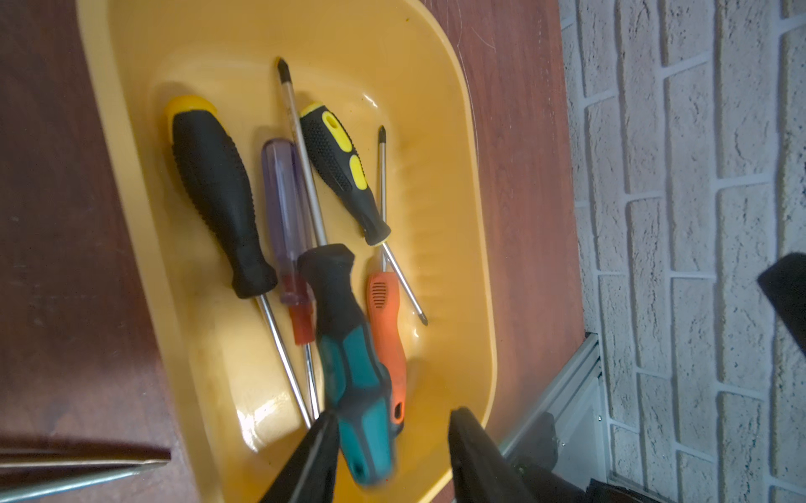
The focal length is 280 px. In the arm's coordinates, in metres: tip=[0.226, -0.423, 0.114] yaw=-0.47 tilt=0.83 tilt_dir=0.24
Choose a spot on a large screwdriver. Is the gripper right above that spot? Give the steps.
Large screwdriver: at (214, 177)
Going straight down, the gripper lands at: (366, 399)
Gap right in the image ≈ -0.044 m
Gap up in the image ≈ 0.085 m
Image right, in the arm's axes = (cos(yaw), sin(yaw)) = (cos(-0.47), sin(-0.47)) = (0.892, -0.453)
Image up, in the arm's axes = (-sin(yaw), cos(yaw)) = (0.453, 0.892)
Move = gap right × image right + gap up × image up = -0.044 × (0.892, -0.453) + 0.085 × (0.453, 0.892) = (-0.001, 0.096) m
Target = tip + move = (0.226, -0.423) + (-0.001, 0.096) = (0.225, -0.327) m
Distance to move = √((-0.001)² + 0.096²) = 0.096 m
Lined up (within 0.02 m)? 0.096 ≥ 0.02, so no
